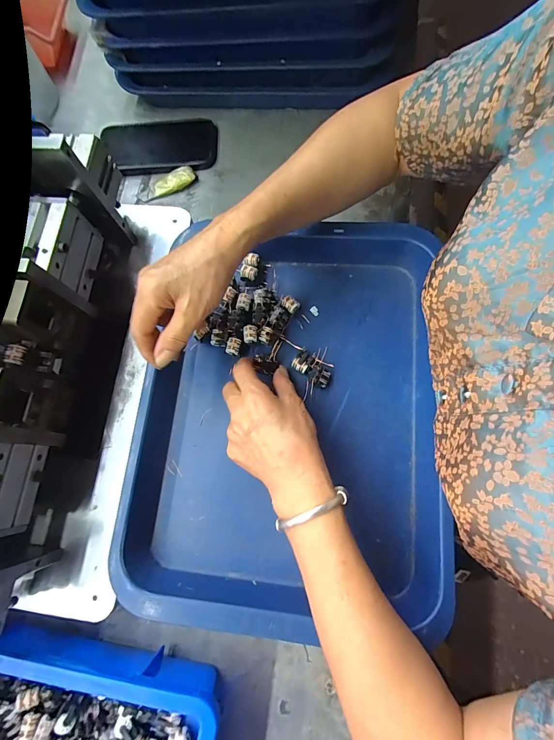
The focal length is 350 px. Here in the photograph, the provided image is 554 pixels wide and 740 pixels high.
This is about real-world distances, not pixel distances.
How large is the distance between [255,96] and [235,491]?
0.510 metres

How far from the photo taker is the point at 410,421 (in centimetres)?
34.7

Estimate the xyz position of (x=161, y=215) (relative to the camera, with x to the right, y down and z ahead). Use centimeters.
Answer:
(-14.2, -19.1, 42.9)

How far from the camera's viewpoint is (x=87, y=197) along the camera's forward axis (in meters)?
0.344

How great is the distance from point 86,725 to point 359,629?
0.902ft

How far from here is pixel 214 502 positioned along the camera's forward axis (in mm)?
344

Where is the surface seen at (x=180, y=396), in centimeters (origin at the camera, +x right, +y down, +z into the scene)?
(-10.5, 2.9, 37.7)

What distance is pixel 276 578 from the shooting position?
0.319m

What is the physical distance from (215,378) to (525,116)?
31.8 cm

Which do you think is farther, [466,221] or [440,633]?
[440,633]

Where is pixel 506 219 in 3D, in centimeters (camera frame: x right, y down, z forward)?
(12.7, -8.3, 19.1)

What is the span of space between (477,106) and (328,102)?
0.325 m

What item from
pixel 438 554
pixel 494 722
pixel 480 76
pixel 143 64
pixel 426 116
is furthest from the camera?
pixel 143 64

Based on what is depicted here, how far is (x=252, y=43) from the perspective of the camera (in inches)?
16.08

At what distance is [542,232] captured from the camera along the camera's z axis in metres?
0.173

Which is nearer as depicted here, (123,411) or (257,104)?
(123,411)

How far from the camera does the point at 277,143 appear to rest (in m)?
0.497

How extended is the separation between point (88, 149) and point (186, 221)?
0.386ft

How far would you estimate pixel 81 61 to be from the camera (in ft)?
1.844

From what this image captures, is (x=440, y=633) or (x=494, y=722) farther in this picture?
(x=440, y=633)

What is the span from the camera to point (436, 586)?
285 mm

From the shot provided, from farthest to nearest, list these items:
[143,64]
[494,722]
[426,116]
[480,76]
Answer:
[143,64] > [426,116] > [480,76] > [494,722]

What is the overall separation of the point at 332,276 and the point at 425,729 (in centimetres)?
36.8
